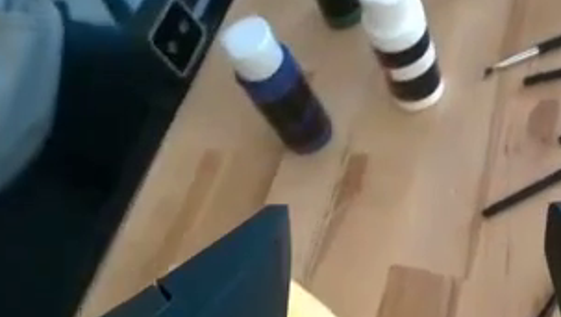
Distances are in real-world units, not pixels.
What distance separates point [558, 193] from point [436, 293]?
~8.6 cm.
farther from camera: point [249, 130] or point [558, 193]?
Point [249, 130].
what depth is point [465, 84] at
~36.2 cm.
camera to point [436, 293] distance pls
~31.1 cm.
